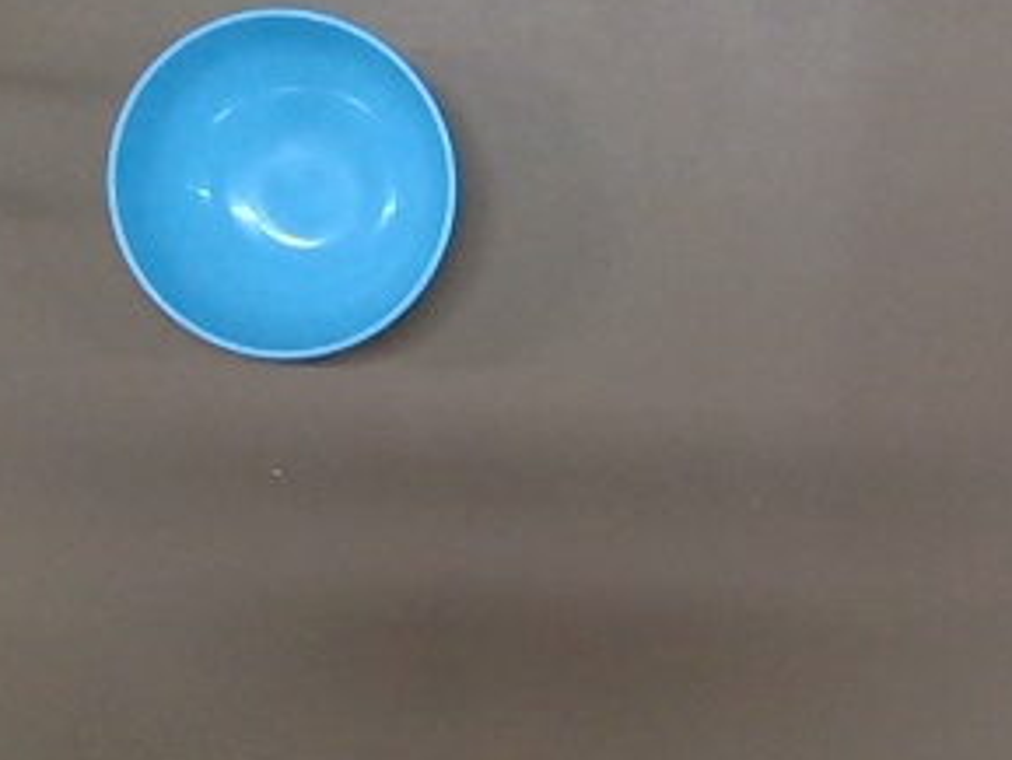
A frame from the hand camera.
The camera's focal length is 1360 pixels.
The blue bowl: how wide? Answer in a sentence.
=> Measured across, the blue bowl comes to 0.134 meters.
